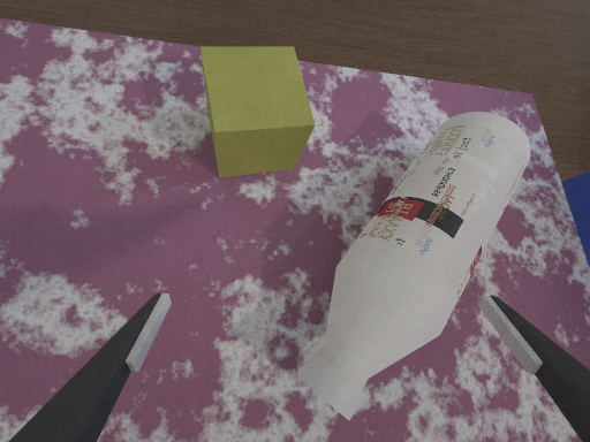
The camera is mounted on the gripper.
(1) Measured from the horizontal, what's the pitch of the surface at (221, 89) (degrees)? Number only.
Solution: 0
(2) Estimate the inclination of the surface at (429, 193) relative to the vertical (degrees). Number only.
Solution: 51
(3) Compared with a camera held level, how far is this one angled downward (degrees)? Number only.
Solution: 70
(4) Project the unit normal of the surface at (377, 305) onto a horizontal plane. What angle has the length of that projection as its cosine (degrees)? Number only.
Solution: 55
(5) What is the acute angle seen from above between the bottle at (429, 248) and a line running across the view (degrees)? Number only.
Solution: 51
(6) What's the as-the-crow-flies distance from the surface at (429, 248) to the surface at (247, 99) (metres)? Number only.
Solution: 0.118
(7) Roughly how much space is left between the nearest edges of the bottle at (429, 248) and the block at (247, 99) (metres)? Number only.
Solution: 0.059
